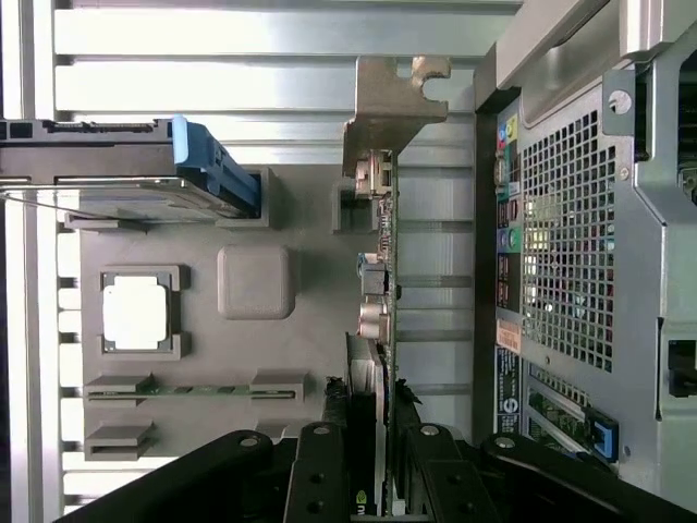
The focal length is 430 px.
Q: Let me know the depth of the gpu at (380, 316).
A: 0.147 metres
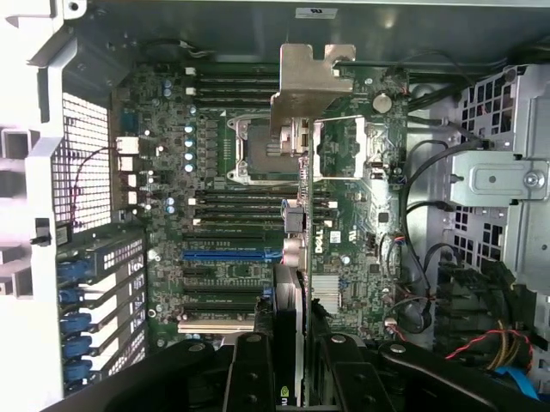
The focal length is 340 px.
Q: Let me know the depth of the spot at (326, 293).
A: 0.377 metres
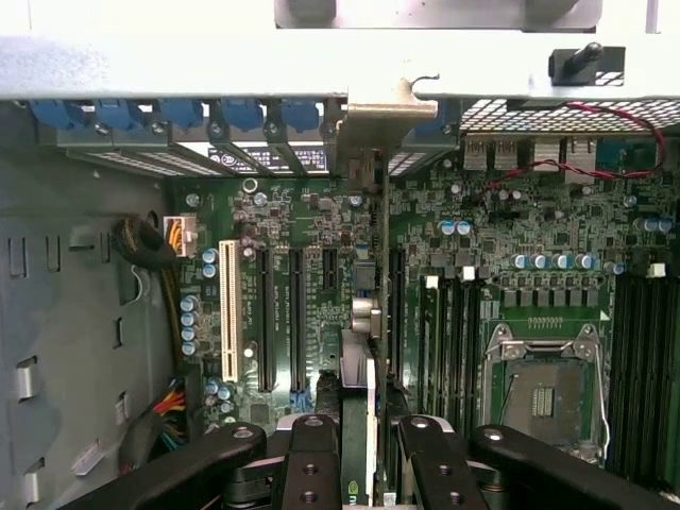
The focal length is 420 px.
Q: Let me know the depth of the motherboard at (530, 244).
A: 0.260 metres
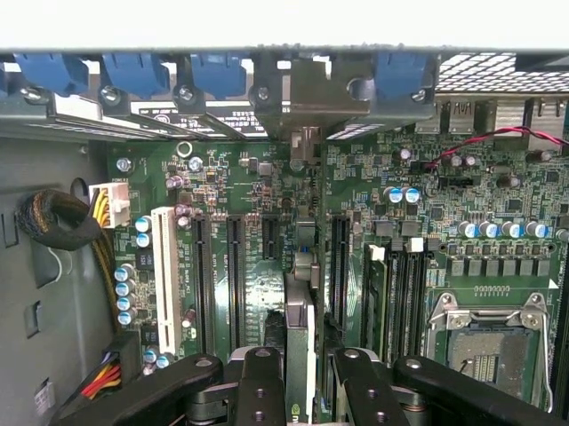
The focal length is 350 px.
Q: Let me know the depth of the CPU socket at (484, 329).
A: 0.216 metres
